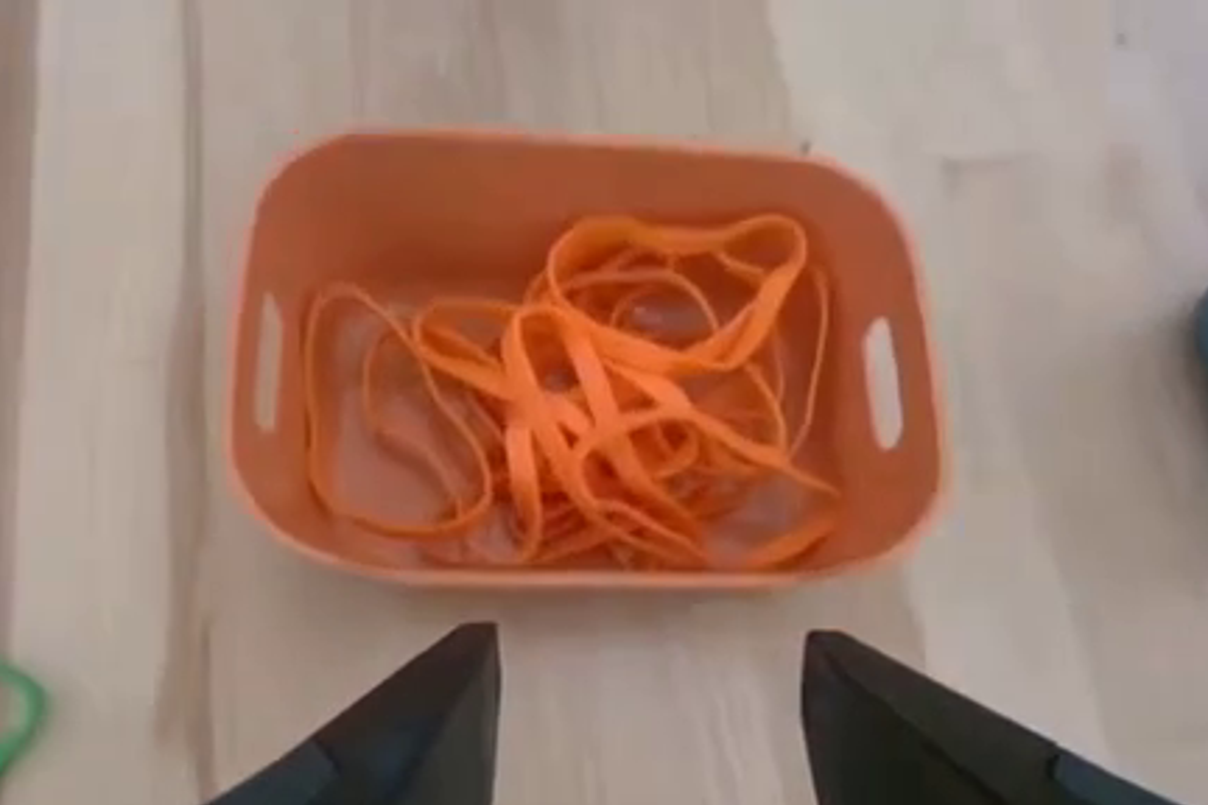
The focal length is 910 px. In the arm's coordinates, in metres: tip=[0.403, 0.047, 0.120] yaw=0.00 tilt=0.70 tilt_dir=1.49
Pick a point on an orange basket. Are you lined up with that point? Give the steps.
Orange basket: at (583, 347)
Spot straight below the gripper: (575, 749)
Gap right in the image: about -0.002 m
Gap up in the image: about 0.091 m
Image right, in the arm's axes = (cos(yaw), sin(yaw)) = (cos(0.00), sin(0.00)) = (1.000, 0.000)
Image up, in the arm's axes = (-sin(yaw), cos(yaw)) = (0.000, 1.000)
Move = gap right * image right + gap up * image up = -0.002 * (1.000, 0.000) + 0.091 * (0.000, 1.000) = (-0.002, 0.091) m
Target = tip + move = (0.403, 0.047) + (-0.002, 0.091) = (0.401, 0.138) m
Distance to move = sqrt((-0.002)^2 + 0.091^2) = 0.091 m
Lined up (within 0.02 m)? 0.091 >= 0.02, so no
